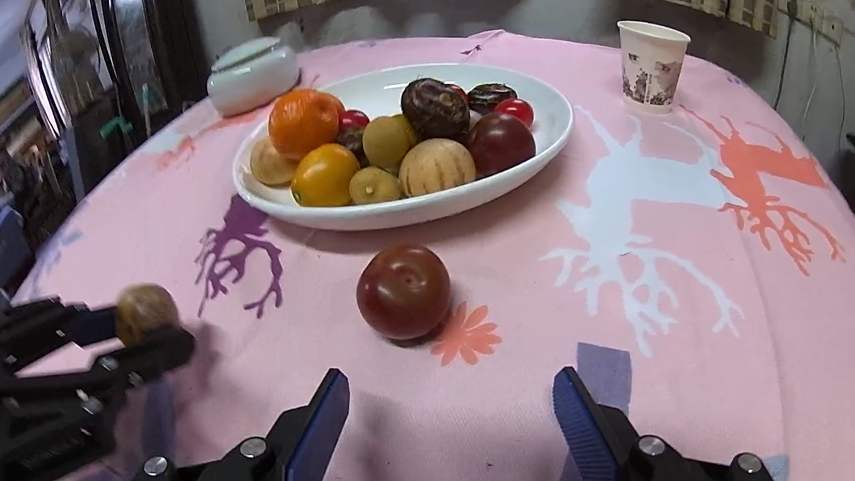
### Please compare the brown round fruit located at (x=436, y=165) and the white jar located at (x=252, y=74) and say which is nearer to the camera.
The brown round fruit

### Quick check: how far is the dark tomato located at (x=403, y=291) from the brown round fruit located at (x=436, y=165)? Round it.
Roughly 8 centimetres

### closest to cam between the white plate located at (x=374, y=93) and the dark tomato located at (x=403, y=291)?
The dark tomato

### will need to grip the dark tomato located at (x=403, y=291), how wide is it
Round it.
Roughly 4 centimetres

